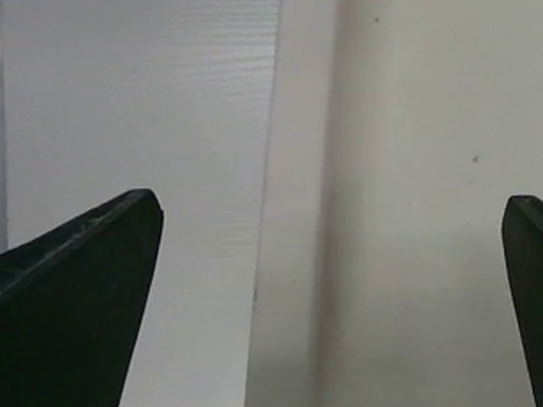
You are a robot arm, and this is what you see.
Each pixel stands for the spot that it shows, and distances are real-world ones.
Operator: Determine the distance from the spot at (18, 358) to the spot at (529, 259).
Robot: 8.7 cm
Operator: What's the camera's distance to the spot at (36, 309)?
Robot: 10.2 cm
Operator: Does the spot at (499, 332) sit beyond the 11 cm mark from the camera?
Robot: yes
